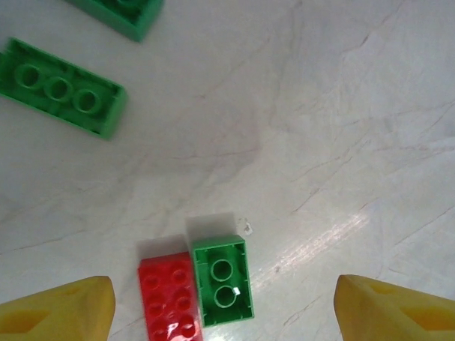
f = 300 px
In which direction, leftward or rightward from the camera, would a sideways sweep of the small green brick at (223, 279) bring it into contact with the oblong green brick at (59, 88)?
Leftward.
Which way would a fan aimed from the oblong green brick at (59, 88) at the red brick at (171, 307) push the air, left or right as seen by the camera?
Right.
Reading the image line by line, starting at the top like a page of text, which of the oblong green brick at (59, 88) or the small green brick at (223, 279) comes earlier?
The oblong green brick.
